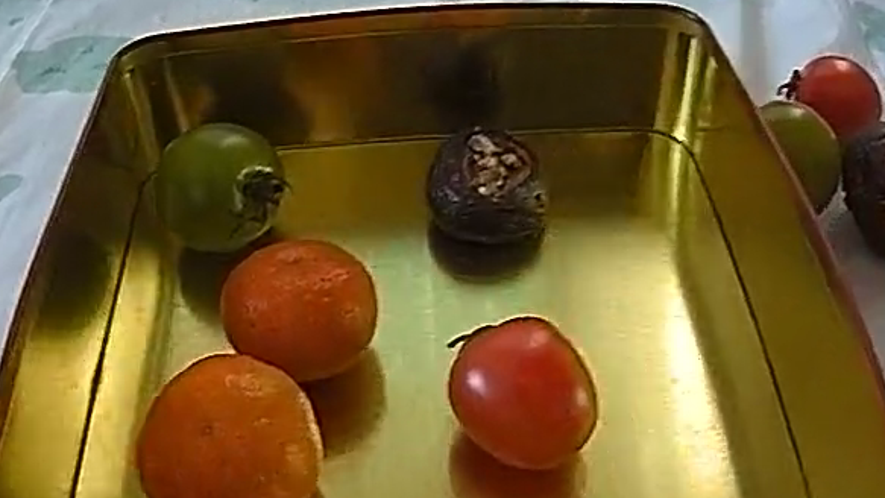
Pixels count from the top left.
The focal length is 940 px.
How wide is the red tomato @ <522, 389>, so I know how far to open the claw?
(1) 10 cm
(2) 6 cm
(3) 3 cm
3

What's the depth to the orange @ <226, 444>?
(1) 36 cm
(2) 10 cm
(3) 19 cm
3

